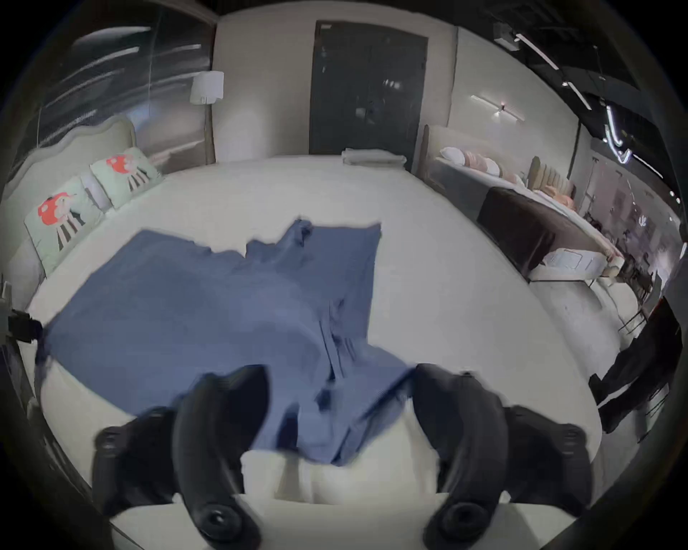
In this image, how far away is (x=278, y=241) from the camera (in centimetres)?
31.0

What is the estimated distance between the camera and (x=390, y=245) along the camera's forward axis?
13.15 inches

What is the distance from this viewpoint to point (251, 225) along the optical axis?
0.356 meters

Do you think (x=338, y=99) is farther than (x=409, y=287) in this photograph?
Yes

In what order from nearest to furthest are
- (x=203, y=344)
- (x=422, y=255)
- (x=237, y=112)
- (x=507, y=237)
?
(x=203, y=344), (x=422, y=255), (x=507, y=237), (x=237, y=112)

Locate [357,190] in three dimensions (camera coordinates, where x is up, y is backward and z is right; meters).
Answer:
(0.247, -0.553, 0.038)

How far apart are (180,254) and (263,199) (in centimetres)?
25.8

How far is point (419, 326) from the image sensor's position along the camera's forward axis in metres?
0.214

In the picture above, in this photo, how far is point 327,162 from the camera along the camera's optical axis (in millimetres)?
906

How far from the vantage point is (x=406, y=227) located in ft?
1.281

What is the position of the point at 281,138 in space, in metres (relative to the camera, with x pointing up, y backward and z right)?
(1.788, -2.178, -0.809)

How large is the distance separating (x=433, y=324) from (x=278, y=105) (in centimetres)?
291.7

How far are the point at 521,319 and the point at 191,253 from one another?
527 millimetres

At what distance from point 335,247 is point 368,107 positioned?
2.734m

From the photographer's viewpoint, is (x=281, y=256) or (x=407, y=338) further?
(x=281, y=256)

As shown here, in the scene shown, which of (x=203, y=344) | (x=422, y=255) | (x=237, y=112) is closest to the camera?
(x=203, y=344)

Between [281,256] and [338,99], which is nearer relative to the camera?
[281,256]

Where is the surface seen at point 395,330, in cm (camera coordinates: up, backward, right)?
(-5.8, -20.8, 5.5)

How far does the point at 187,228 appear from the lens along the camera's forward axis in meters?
0.347

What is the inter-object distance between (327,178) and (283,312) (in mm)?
558

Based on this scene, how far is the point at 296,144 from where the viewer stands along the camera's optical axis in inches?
88.86

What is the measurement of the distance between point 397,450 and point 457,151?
2.843 metres

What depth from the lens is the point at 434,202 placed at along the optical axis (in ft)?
1.786
